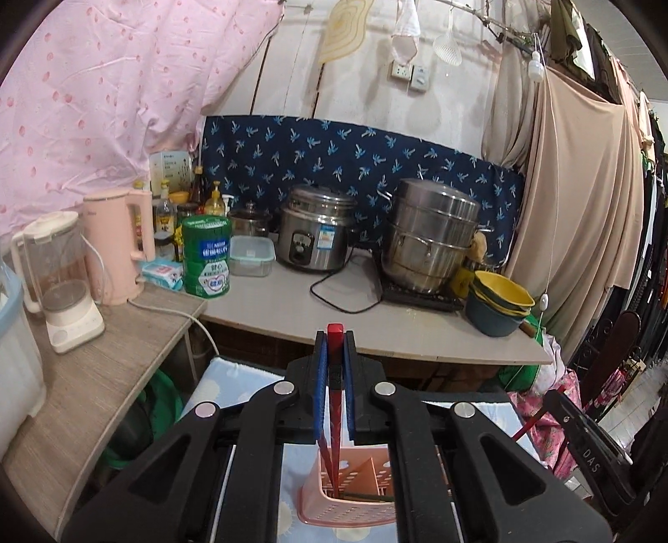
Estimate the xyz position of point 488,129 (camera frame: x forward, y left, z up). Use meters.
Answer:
(0.931, -0.735, 0.678)

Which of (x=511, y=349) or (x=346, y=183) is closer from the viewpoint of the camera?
(x=511, y=349)

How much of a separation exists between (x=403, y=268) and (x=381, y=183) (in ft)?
1.340

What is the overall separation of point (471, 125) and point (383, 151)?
20.14 inches

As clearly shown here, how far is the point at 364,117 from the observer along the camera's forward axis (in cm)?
96.9

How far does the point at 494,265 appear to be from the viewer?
3.014 ft

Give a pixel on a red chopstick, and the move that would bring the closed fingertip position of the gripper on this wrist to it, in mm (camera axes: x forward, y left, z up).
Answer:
(334, 401), offset (-14, 0, -30)

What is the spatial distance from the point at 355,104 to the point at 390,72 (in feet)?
0.778

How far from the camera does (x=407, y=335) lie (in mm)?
624

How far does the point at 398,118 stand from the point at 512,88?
608 millimetres

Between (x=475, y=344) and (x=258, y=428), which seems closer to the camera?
(x=258, y=428)

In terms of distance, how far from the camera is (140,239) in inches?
17.44

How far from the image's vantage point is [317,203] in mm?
753

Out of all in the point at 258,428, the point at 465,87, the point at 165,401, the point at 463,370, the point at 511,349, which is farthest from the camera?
the point at 465,87

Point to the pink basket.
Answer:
[347,508]

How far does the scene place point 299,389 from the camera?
7.9cm

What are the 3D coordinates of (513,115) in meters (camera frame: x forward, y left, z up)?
(0.786, -0.808, 0.704)

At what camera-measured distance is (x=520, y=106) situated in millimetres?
745

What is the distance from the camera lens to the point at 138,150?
23.54 inches
